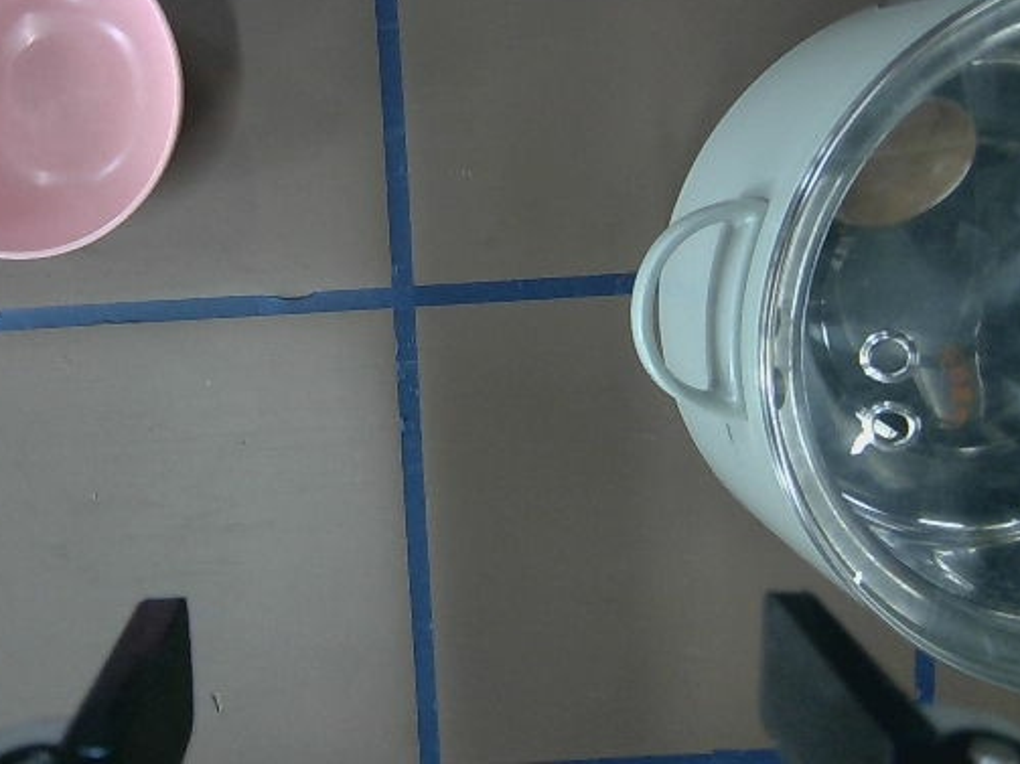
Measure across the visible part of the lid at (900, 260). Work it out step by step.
Real size: about 18.4 cm
Edge pixels: (900, 59), (900, 627)
Size in the image = 627 - 59 = 568 px
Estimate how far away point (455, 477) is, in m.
0.439
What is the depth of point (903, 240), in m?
0.386
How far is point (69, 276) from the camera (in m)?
0.431
